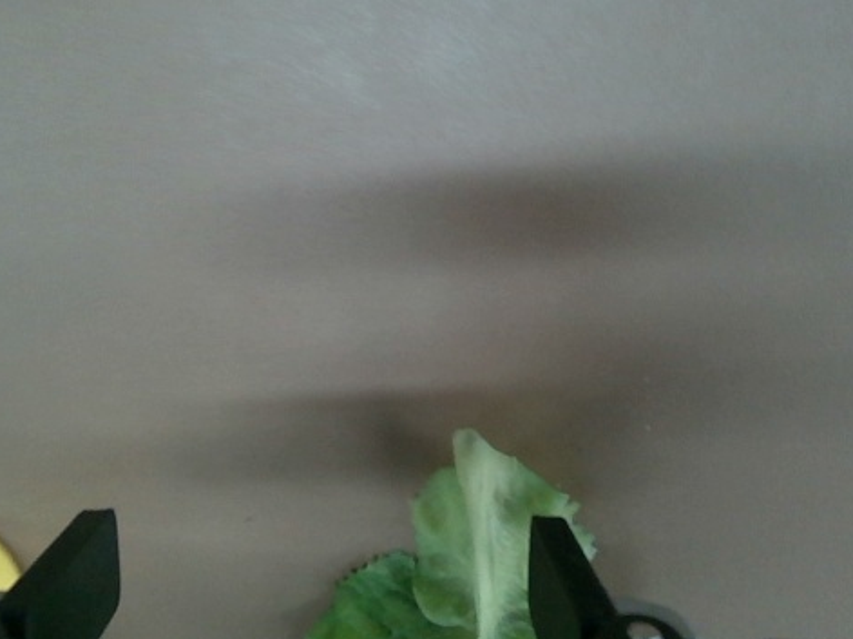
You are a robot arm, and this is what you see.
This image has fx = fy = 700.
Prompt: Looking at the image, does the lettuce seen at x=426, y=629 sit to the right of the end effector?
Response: yes

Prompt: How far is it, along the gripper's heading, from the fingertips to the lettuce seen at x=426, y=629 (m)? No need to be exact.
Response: 0.08 m

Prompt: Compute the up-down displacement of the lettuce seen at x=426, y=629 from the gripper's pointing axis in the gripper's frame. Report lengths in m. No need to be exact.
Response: down 0.08 m

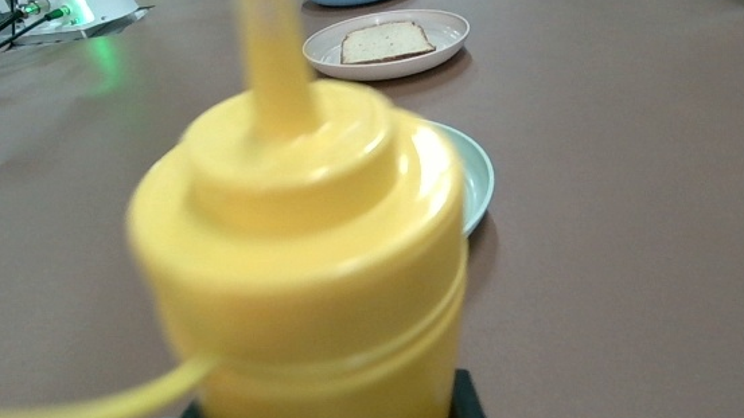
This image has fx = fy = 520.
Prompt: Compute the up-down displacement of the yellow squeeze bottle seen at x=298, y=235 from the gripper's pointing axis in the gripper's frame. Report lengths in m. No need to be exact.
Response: up 0.06 m

